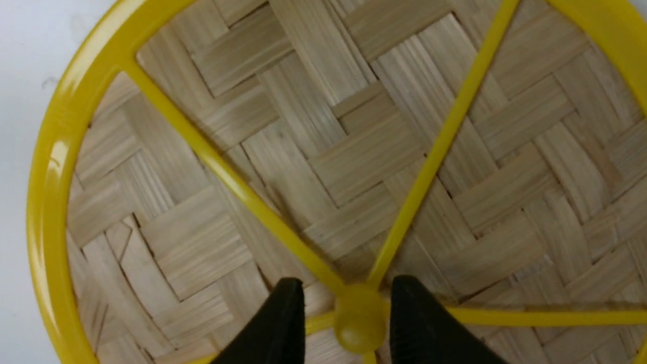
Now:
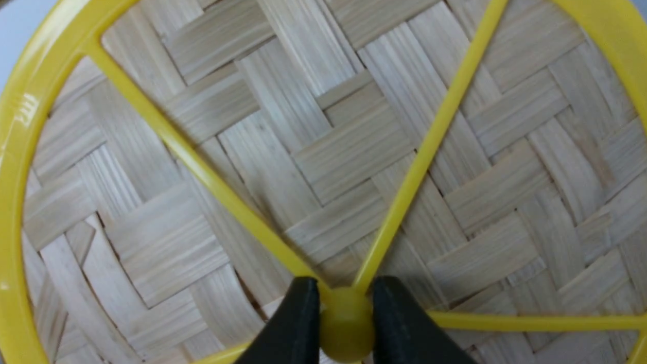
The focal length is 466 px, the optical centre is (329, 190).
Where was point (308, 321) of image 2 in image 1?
on the gripper
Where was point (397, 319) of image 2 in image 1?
on the gripper
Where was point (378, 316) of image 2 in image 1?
on the gripper
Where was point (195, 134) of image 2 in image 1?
moved
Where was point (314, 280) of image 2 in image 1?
on the gripper
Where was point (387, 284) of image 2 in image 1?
on the gripper
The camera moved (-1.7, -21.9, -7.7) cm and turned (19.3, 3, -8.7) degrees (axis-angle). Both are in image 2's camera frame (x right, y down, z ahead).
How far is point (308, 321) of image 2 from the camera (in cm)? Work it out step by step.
Same point in image 1: it moves with the camera, so can't triangulate
Depth ≈ 9.3 cm
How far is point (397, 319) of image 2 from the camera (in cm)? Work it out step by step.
Same point in image 1: it moves with the camera, so can't triangulate
Depth ≈ 9.2 cm
